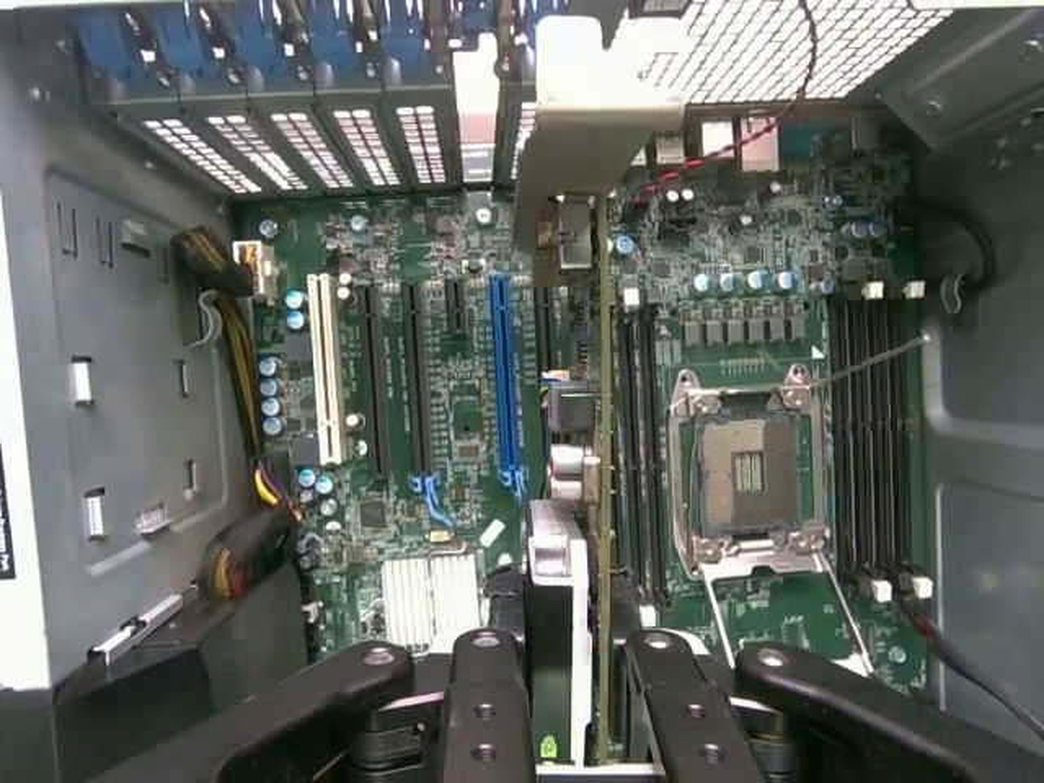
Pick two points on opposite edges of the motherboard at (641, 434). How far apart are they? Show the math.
Actual size ≈ 30.9 cm
Opposite edges: (287, 461), (919, 413)
Size in the image = √((919 - 287)² + (461 - 413)²) = 634 px
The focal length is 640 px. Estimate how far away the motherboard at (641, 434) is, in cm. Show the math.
Depth = focal length · actual size / size in the image = 640 · 30.9 / 634 = 31.2 cm
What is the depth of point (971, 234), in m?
0.279
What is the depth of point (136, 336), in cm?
21.1
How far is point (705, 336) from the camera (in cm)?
30.6
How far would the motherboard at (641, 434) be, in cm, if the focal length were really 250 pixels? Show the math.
Depth = focal length · actual size / size in the image = 250 · 30.9 / 634 = 12.2 cm
